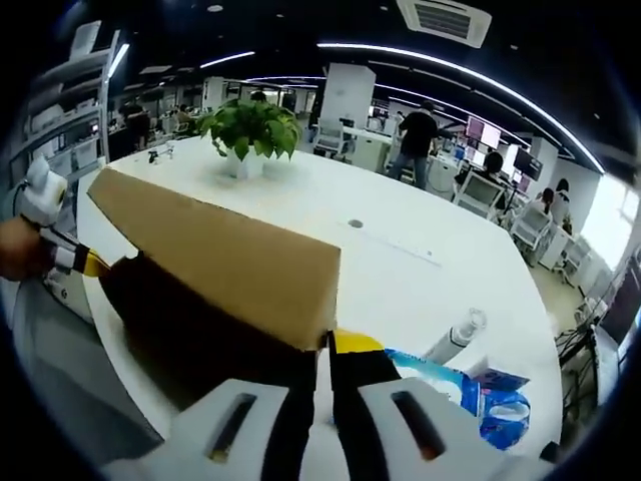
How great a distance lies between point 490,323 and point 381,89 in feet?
22.204

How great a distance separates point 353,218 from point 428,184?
8.715 feet

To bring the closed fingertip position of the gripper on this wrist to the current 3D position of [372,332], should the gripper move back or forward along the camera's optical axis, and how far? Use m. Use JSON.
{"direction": "forward", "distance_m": 0.167}

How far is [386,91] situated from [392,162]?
13.429 ft

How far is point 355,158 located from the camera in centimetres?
310.1

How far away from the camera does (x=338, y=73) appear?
171.55 inches

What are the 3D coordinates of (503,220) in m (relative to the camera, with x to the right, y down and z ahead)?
(2.403, -0.212, 2.017)

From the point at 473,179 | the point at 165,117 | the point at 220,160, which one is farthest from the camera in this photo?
the point at 165,117

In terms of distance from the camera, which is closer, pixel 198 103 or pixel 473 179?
pixel 473 179

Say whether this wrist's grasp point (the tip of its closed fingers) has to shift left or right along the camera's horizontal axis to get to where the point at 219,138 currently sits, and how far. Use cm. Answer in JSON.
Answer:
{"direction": "left", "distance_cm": 35.4}

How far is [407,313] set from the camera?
13.06 inches

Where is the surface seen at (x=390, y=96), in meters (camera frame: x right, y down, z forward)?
(2.053, -4.208, 5.072)

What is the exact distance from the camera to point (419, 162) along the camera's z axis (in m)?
2.469

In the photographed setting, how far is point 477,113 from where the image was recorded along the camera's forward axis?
3.906 meters

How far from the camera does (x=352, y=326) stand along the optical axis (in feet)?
0.987

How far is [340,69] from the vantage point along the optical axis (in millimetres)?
4280

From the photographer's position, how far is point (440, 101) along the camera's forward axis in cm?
434.6

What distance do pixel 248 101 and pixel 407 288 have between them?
26.93 inches

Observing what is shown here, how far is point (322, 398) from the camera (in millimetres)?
201

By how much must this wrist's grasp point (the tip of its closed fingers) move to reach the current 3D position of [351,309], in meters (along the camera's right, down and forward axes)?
(0.037, 0.062, 0.200)

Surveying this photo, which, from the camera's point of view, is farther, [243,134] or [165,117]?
[165,117]

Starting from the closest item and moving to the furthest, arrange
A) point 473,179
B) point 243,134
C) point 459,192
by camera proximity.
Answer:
point 243,134 < point 473,179 < point 459,192

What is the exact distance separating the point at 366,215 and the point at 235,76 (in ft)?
24.940

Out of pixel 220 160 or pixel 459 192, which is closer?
pixel 220 160

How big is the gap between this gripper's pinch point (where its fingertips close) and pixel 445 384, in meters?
0.202

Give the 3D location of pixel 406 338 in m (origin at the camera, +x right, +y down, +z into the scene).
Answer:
(0.134, 0.160, 0.287)

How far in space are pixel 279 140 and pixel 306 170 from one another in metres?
0.253
